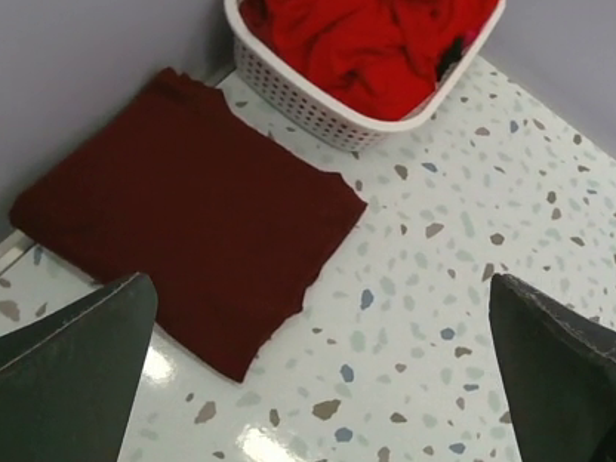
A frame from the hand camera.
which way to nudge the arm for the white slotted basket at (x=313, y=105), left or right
left
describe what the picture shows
A gripper's two dark fingers are over a speckled white surface with a dark maroon cloth lying on it and a white basket of bright red fabric at the top.
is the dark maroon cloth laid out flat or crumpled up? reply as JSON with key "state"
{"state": "flat"}
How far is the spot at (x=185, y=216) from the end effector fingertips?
15.1 inches
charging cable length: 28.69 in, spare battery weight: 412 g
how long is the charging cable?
28.69 in
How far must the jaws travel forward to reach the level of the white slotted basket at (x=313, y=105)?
14.3 inches
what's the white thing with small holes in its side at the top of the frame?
a plastic basket
